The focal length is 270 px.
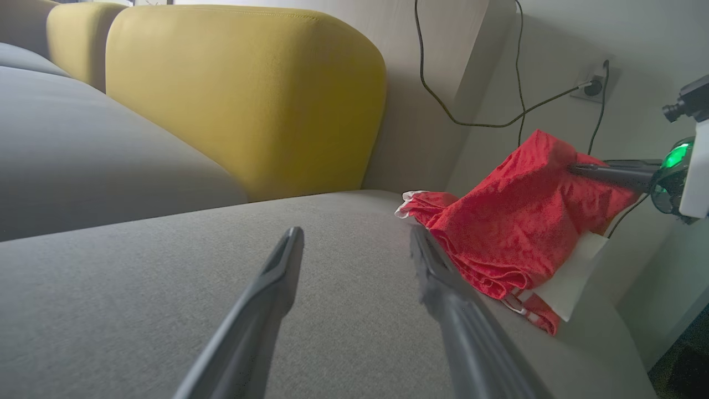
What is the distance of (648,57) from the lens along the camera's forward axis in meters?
0.611

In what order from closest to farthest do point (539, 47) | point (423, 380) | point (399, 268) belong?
point (423, 380)
point (399, 268)
point (539, 47)

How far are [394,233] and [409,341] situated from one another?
0.169 m

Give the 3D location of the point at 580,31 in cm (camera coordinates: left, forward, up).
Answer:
(-60.0, 67.9, 42.4)

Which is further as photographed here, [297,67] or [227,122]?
[227,122]

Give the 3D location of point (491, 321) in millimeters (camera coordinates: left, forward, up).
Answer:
(-33, 65, -32)

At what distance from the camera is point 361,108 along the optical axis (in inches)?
24.44

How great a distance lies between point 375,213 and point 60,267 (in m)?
0.320

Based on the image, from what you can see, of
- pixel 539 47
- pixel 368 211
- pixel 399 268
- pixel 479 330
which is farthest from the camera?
pixel 539 47

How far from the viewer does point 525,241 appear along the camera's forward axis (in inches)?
11.36

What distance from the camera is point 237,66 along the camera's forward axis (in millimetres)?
551

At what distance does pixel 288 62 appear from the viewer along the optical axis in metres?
0.488

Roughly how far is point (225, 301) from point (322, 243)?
0.117 metres

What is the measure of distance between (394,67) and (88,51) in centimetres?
129.2

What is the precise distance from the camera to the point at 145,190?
1.267 ft

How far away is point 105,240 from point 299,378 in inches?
7.43

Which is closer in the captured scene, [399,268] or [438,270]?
[438,270]

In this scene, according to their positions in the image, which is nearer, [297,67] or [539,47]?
[297,67]

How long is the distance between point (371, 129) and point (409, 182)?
0.167 m

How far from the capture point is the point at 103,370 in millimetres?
113

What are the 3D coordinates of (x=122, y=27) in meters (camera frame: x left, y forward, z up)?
(0.760, 0.844, 0.539)

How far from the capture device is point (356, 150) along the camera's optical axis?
0.668m

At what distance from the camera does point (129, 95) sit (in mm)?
848
